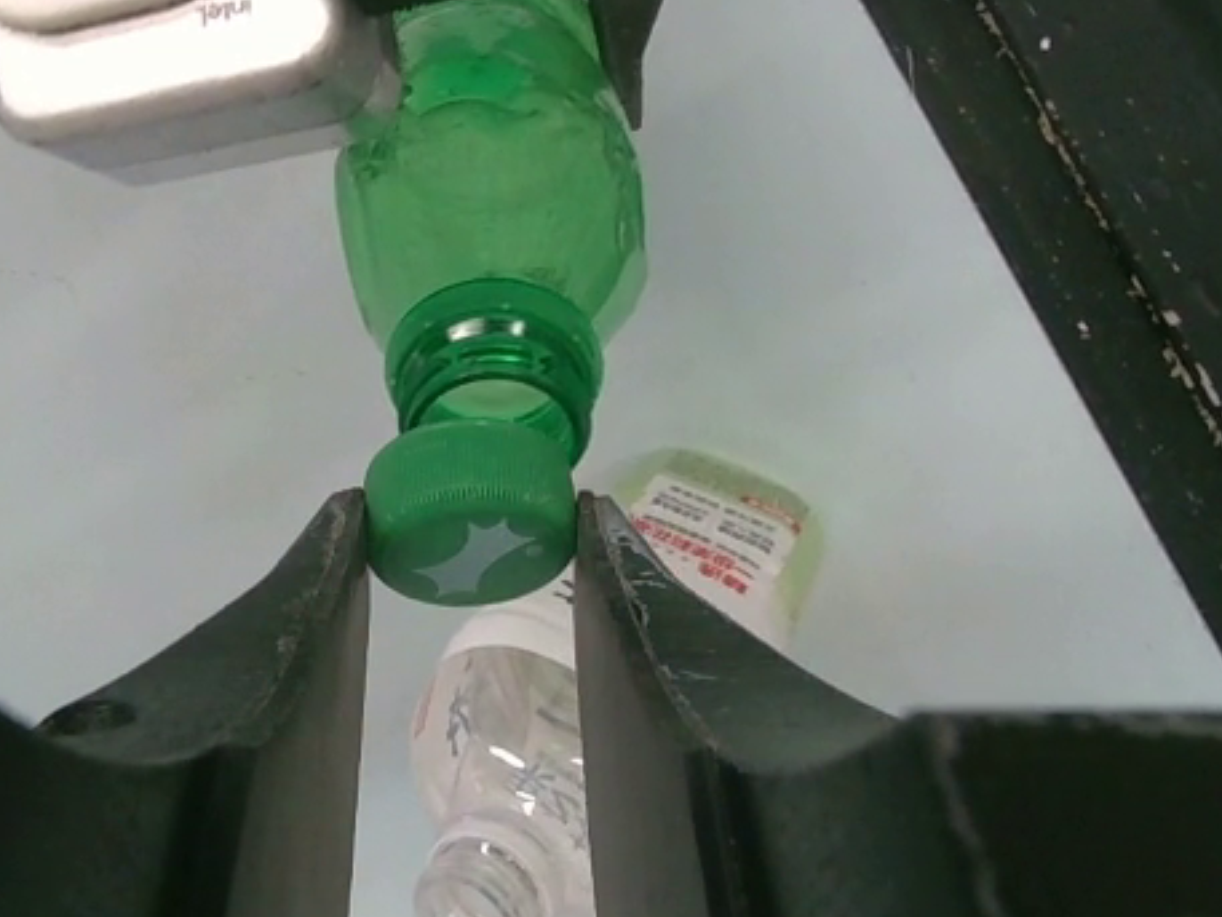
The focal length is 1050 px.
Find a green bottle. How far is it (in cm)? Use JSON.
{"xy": [490, 215], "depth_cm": 17.3}
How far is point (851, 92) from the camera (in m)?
0.360
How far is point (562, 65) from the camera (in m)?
0.192
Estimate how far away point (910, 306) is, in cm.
36.7
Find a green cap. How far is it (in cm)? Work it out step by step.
Position in the image: (471, 501)
Edge pixels: (370, 520), (572, 505)
Size in pixels = √((572 − 370)² + (520 − 505)²) = 203 px
Real size ≈ 2.6 cm
Depth = focal length × real size / size in pixels = 1050 × 2.6 / 203 = 13.4 cm
